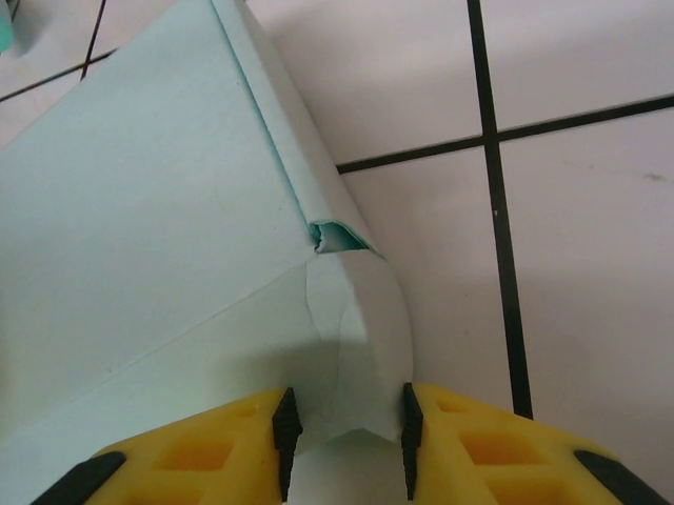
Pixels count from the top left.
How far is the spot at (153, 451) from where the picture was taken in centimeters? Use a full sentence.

The camera is separated from the spot at (153, 451) by 6.4 cm.

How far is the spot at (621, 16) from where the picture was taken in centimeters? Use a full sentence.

The camera is separated from the spot at (621, 16) by 11.3 cm.

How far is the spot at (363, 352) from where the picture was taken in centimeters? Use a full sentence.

The camera is separated from the spot at (363, 352) by 9.2 cm.

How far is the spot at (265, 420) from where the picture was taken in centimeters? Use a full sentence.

The camera is separated from the spot at (265, 420) by 7.4 cm.

